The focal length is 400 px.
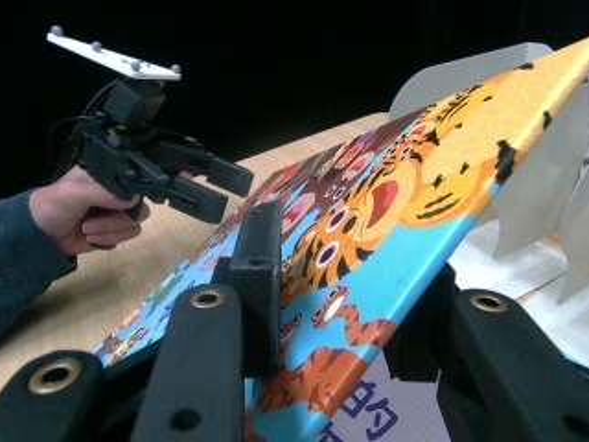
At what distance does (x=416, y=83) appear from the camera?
0.30 m

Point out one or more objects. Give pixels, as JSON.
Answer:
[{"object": "book", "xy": [437, 157]}]

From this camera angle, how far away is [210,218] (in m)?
0.28

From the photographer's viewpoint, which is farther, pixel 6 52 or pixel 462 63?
pixel 6 52

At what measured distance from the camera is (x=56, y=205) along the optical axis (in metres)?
0.31

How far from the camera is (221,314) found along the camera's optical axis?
2.70 inches

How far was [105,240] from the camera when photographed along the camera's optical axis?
340mm

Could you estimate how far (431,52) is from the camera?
52.99 inches

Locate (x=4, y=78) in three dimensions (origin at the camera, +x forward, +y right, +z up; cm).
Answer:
(72.0, -53.6, 26.4)

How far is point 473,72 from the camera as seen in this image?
31.3cm

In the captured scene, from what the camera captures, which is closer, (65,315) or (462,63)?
(462,63)

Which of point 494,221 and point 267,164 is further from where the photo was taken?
point 267,164

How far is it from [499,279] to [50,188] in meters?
0.38

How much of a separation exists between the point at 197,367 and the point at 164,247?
0.41 m

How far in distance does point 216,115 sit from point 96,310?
2.200 ft

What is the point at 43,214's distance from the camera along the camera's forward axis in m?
0.31

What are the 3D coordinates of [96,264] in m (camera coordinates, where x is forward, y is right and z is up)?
(0.435, -0.218, -0.048)

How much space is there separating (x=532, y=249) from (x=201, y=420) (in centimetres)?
39.3
